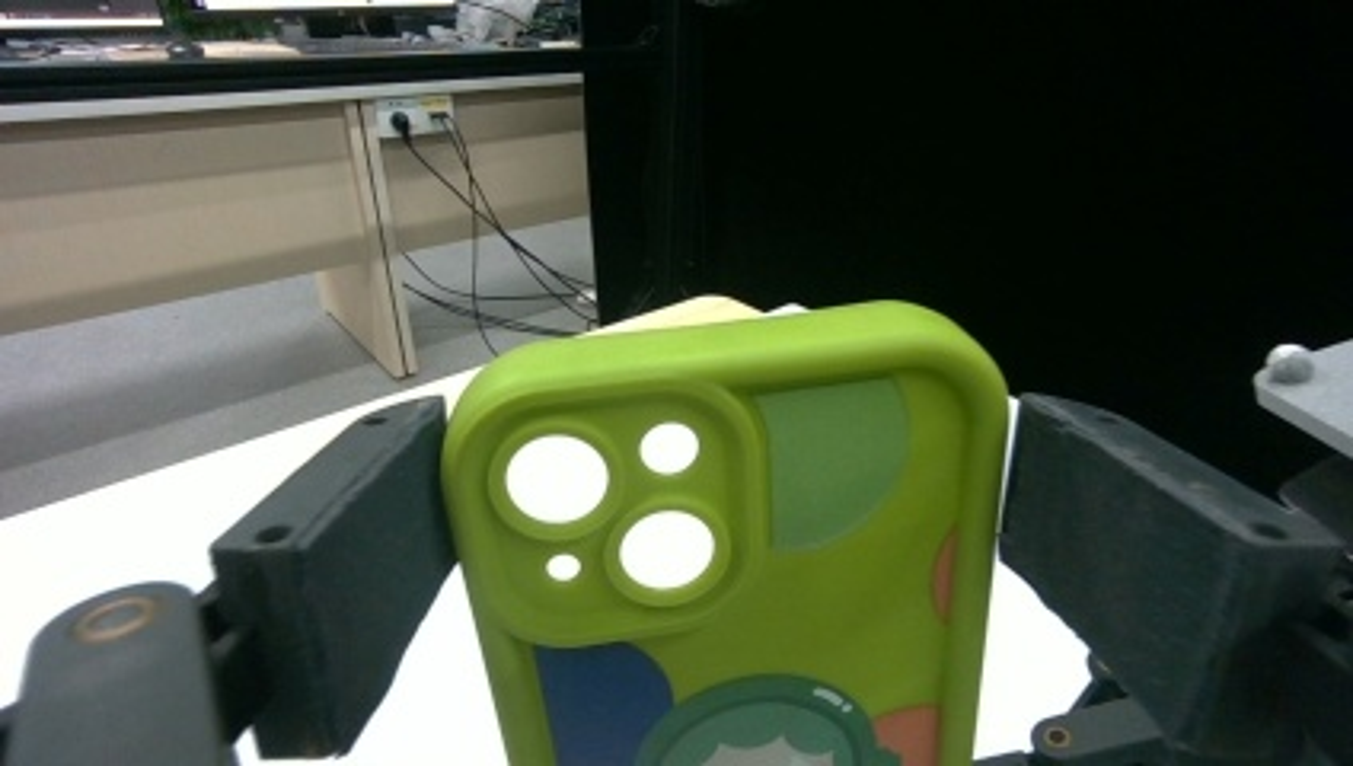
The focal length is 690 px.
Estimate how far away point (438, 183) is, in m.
1.603
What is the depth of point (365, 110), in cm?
143.4
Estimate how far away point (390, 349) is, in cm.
175.3
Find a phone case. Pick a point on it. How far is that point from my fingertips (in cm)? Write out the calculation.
Where the fingertips would meet: at (733, 430), depth ≈ 11.4 cm
Phone case: at (719, 480), depth ≈ 9.0 cm
Ahead = object depth − fingertip depth = 9.0 − 11.4 = -2.4 cm
Right of the fingertips ≈ -0.4 cm
Down from the fingertips ≈ 0.5 cm
Total distance = √(ahead² + right² + down²) = √((-2.4)² + (-0.4)² + 0.5²) = 2.5 cm
